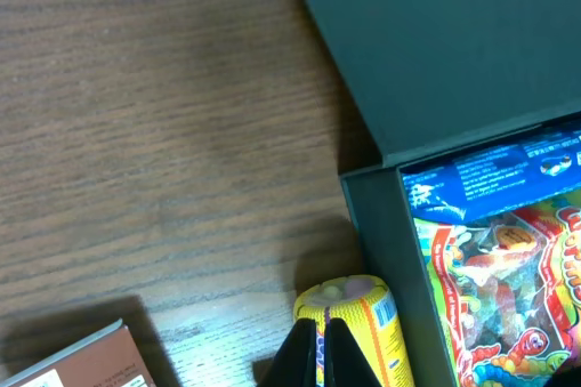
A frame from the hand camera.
Input: If one arm comes in from the left edge of the photo and another from the right, which arm is farther from the brown snack box at <93, 378>, right or left?
(A) right
(B) left
Output: (A) right
Input: Which way should the wrist camera pan, left or right, to bring the brown snack box at <93, 378> to the middle of the image?
(A) left
(B) right
Output: (A) left
